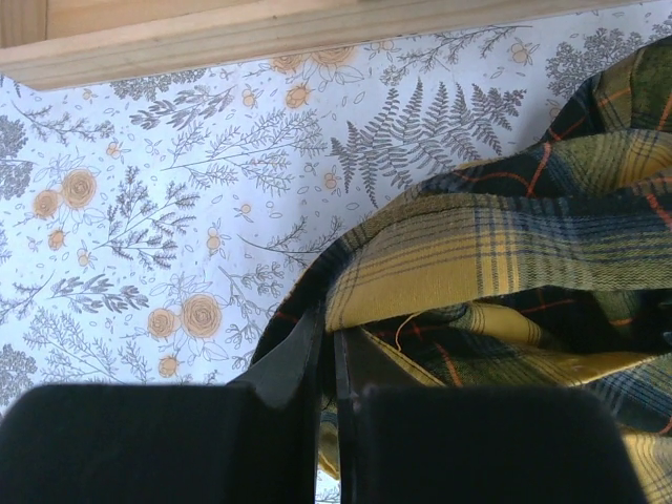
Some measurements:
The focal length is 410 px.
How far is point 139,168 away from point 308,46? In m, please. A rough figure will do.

roughly 0.19 m

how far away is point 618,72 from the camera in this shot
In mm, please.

roughly 226 mm

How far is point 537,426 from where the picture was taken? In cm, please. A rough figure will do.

roughly 3 cm

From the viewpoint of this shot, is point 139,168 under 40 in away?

yes

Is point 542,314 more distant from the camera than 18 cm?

yes

